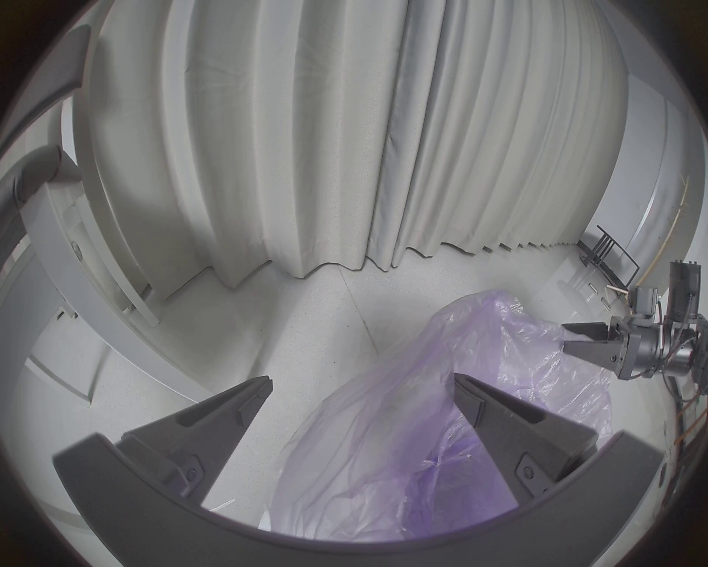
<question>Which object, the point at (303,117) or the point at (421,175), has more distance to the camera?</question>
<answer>point at (421,175)</answer>
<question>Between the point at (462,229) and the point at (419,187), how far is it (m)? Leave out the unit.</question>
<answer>0.393</answer>
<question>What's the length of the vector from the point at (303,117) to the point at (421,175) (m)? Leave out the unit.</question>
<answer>0.304</answer>
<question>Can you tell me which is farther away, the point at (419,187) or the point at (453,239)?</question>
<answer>point at (453,239)</answer>
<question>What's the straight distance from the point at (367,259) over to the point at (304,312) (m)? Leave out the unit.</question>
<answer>0.306</answer>
